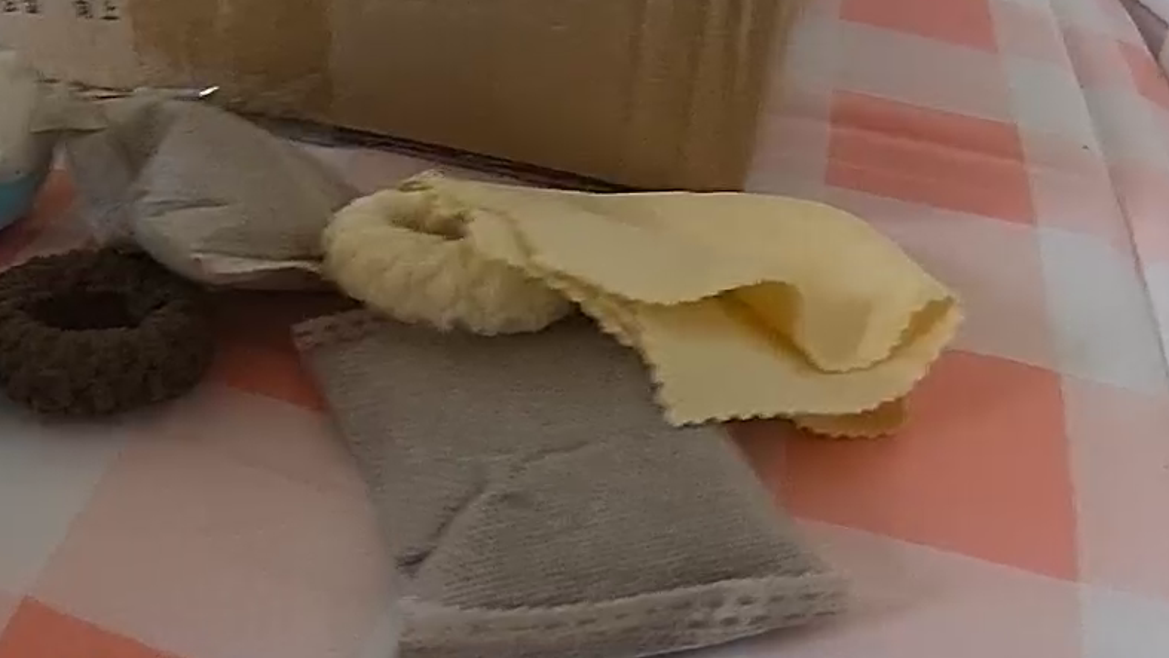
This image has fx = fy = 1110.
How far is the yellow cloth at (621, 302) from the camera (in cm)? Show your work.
Real size ≈ 11.0 cm
Edges: (337, 285), (957, 324)
Apparent size = √((957 − 337)² + (324 − 285)²) = 621 px
Distance = focal length × real size / apparent size = 1110 × 11.0 / 621 = 19.7 cm
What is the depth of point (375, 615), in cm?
16.7
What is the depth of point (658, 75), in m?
0.22
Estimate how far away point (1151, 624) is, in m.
0.17
